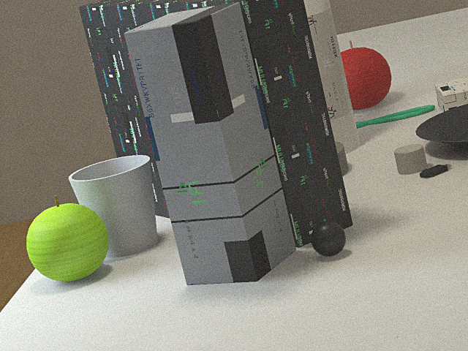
Measured from the camera, the ball at (x=328, y=238) is 1.17 metres away.
The camera sees the plug at (x=434, y=170) at a depth of 1.36 metres.
Relative to the camera, the cup at (x=121, y=202) sits at a depth of 1.32 metres.
In this image, the depth of the surface at (x=121, y=346) is roughly 1.09 metres.
Measured from the camera, the box at (x=211, y=144) is 1.15 metres away.
In the real scene, the plug at (x=434, y=170) and the surface at (x=121, y=346) are separated by 0.40 metres, point to point.
The cup at (x=121, y=202) and the box at (x=211, y=144) sit about 0.19 metres from each other.
